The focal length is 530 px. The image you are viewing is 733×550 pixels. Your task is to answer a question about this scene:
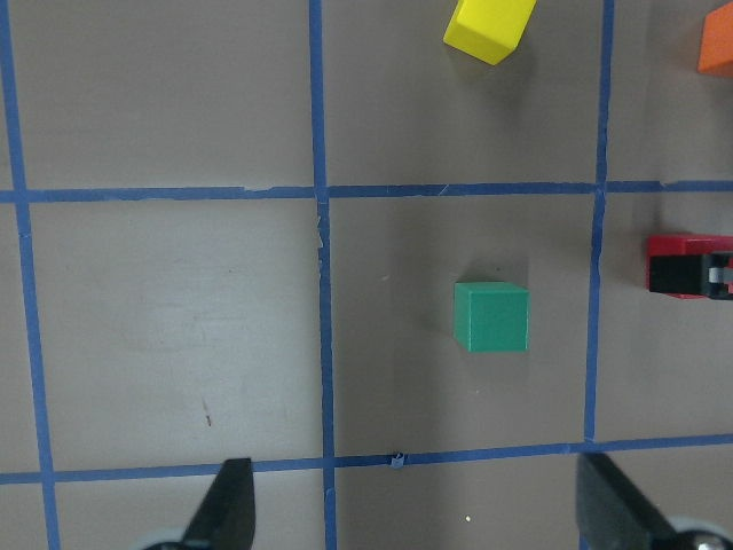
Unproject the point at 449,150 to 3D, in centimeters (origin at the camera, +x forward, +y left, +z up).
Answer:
(44.9, -6.6, 10.5)

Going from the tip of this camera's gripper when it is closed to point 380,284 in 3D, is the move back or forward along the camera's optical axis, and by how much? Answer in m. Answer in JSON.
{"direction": "forward", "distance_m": 0.299}

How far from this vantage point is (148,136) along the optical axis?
1.403 ft

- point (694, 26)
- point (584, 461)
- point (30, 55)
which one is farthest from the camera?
point (694, 26)

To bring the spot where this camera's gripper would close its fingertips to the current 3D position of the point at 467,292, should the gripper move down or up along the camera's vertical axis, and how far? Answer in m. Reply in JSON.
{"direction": "up", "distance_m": 0.043}

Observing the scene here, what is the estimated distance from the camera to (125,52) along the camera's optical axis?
1.371 ft

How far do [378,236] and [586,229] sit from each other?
0.606 feet

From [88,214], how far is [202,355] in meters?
0.15

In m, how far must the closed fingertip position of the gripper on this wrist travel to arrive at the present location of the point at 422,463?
0.34

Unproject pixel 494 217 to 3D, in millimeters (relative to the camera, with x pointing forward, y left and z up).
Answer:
(459, -106, 49)

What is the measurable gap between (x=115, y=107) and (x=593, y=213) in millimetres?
411

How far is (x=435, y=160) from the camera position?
1.473 feet

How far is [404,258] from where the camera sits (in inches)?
18.02

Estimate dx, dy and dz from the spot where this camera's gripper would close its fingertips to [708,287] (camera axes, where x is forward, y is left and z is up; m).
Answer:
(0.203, -0.220, 0.050)

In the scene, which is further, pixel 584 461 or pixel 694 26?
pixel 694 26

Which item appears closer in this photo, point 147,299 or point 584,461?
point 584,461

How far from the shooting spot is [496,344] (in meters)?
0.42

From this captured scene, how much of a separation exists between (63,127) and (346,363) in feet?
0.99

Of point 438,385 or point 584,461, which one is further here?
point 438,385

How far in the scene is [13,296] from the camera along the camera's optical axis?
0.43 m

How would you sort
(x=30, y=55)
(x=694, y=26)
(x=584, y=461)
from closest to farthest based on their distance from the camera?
(x=584, y=461) < (x=30, y=55) < (x=694, y=26)

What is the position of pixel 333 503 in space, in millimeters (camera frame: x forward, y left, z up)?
(482, 34, -209)

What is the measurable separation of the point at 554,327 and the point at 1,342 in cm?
47.5

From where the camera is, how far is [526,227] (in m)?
0.46

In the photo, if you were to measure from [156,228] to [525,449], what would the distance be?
381mm

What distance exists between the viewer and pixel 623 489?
0.401ft

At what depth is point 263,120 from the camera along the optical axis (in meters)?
0.43
